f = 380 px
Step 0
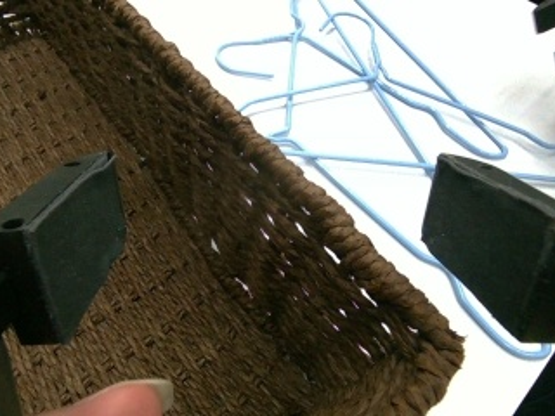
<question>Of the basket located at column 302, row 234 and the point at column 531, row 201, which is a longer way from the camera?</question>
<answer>basket located at column 302, row 234</answer>
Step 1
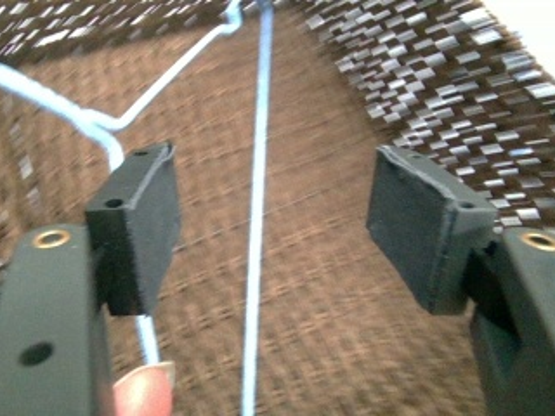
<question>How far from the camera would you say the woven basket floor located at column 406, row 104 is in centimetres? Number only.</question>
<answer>26.3</answer>
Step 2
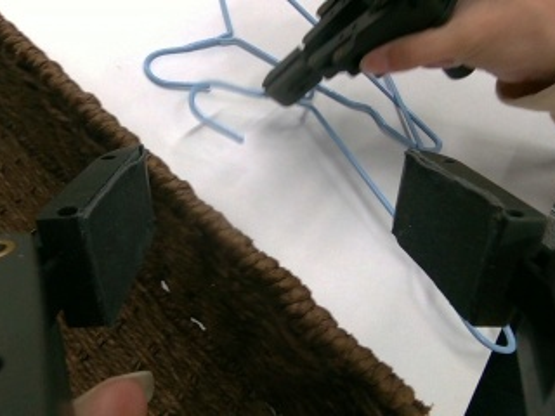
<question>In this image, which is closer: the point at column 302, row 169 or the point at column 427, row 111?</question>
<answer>point at column 302, row 169</answer>
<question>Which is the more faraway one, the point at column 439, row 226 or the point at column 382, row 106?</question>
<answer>point at column 382, row 106</answer>
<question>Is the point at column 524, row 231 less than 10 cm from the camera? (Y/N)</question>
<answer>Y</answer>
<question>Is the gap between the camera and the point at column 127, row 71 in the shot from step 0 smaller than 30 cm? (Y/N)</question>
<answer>Y</answer>
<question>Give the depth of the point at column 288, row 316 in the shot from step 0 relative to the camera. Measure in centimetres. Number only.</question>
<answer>17.8</answer>
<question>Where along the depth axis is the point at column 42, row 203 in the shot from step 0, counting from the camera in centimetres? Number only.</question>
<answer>6.9</answer>
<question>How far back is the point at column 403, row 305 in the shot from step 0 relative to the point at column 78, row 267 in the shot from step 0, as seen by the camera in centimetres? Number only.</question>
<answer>3.1</answer>
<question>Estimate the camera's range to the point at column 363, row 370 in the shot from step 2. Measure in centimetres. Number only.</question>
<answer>10.3</answer>
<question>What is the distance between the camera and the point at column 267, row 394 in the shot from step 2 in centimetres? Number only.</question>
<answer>18.4</answer>
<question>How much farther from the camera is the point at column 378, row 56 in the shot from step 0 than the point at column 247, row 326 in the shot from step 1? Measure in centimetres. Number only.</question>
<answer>16.8</answer>
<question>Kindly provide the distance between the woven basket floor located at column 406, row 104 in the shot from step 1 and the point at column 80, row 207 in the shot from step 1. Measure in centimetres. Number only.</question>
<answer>22.3</answer>
